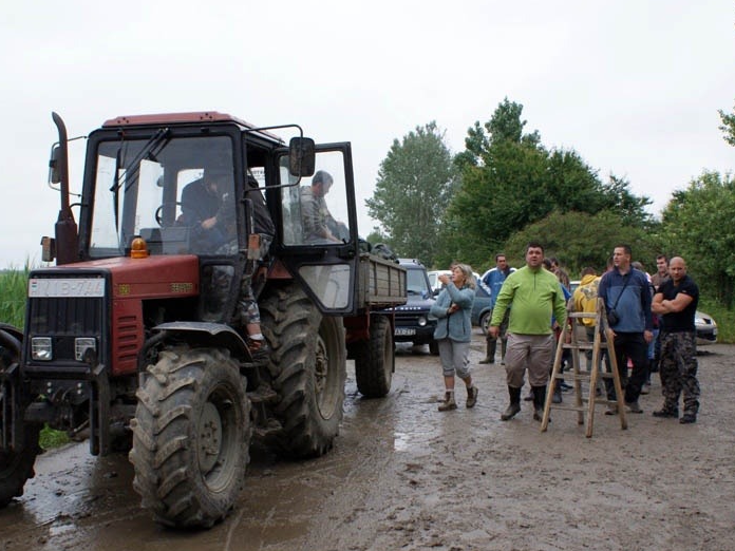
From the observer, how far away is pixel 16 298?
13.9 meters

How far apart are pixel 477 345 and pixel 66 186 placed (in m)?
14.0

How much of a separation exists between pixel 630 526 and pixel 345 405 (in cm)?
553

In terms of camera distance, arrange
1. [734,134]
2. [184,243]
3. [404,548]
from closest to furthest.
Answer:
[404,548]
[184,243]
[734,134]

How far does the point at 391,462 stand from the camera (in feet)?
24.2

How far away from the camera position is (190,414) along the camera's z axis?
16.6 feet

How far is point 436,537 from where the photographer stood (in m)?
5.24

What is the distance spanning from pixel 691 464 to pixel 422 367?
25.8ft

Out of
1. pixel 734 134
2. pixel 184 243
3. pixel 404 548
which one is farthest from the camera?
pixel 734 134

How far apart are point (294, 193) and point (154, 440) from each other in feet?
11.0

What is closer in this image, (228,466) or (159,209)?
(228,466)

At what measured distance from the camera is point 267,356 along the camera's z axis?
6969 mm

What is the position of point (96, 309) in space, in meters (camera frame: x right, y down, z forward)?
(-1.78, 0.23, 5.47)

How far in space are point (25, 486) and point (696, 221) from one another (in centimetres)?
2432

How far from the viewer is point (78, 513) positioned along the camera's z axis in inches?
229

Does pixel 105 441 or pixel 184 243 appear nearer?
pixel 105 441

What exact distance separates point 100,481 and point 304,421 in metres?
1.73

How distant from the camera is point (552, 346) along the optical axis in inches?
410

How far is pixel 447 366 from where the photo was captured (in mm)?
10316

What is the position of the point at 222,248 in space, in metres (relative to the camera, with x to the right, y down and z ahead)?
(-1.15, -0.21, 6.59)

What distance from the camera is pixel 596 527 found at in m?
5.49

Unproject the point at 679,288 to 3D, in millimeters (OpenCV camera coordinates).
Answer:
(3627, 155, 9715)
